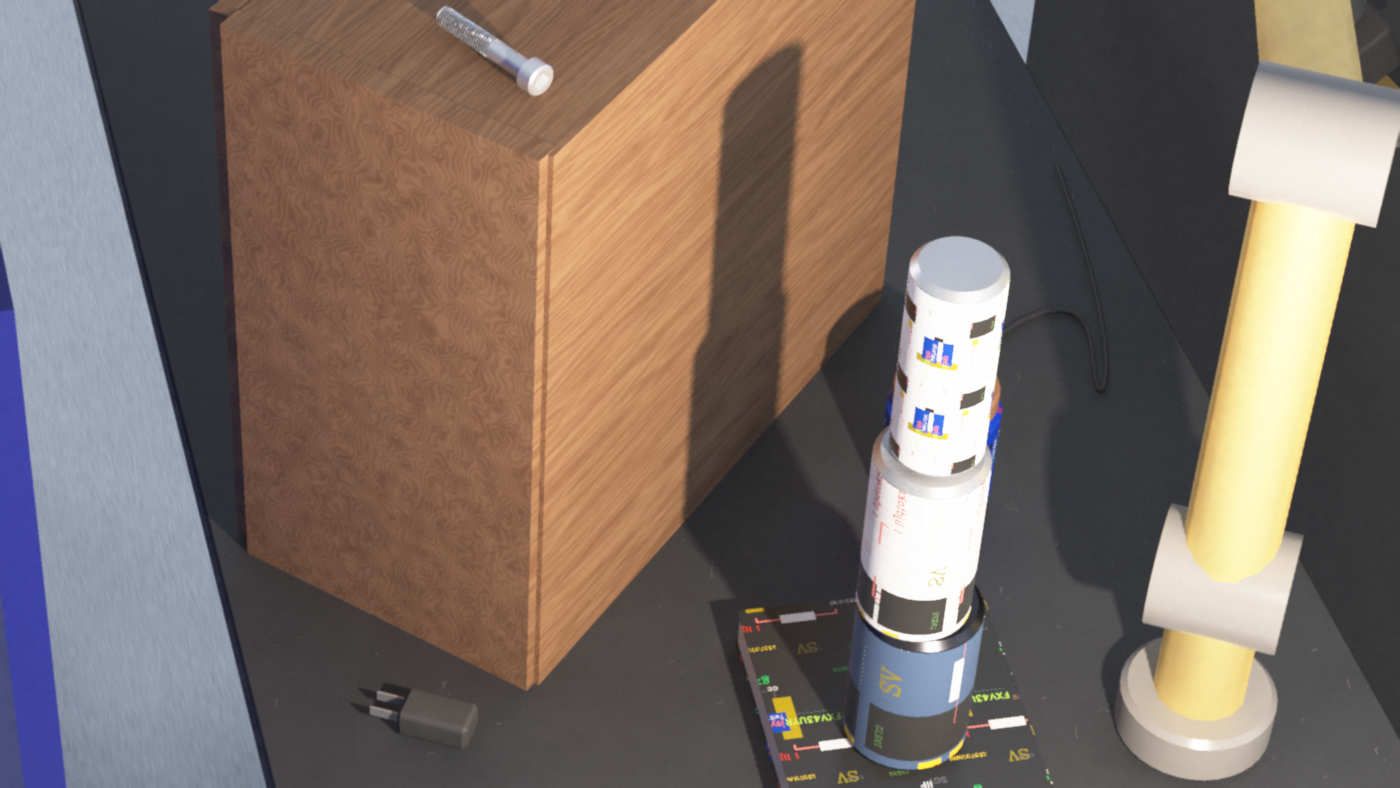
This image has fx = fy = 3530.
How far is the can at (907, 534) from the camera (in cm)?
194.8
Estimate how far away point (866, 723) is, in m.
2.063
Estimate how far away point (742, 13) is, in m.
2.018
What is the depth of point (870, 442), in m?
2.324
